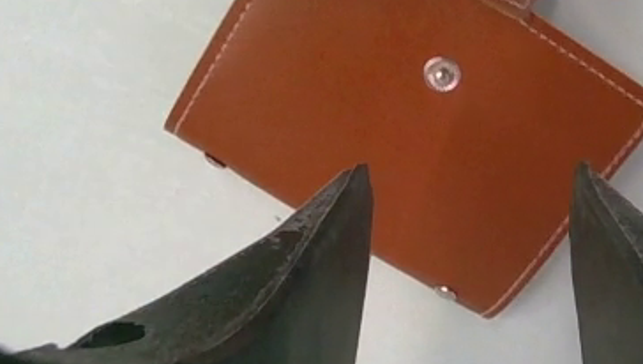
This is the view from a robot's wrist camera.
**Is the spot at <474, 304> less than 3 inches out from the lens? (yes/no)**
no

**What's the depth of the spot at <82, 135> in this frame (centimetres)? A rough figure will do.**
Looks like 22 centimetres.

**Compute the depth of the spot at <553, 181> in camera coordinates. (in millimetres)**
Maybe 194 millimetres.

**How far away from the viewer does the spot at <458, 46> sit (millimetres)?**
187 millimetres or so.

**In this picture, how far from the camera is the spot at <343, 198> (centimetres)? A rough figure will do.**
Around 13 centimetres.

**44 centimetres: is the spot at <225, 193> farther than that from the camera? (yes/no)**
no

